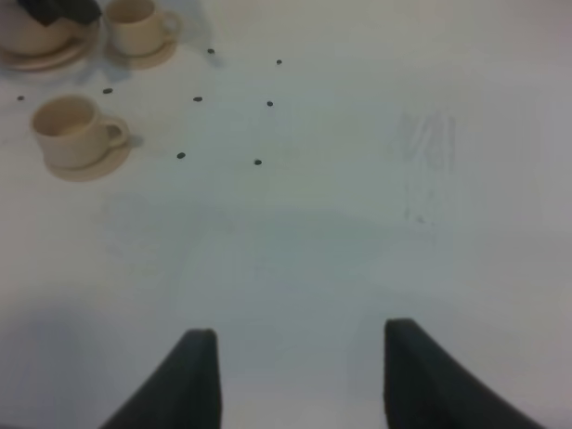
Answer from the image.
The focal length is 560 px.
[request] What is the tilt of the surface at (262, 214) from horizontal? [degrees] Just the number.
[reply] 0
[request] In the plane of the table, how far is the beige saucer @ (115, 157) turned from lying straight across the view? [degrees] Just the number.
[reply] 24
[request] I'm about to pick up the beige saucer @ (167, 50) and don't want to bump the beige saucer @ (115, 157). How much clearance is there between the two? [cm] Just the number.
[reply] 10.1
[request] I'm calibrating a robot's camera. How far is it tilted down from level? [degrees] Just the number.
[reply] 53
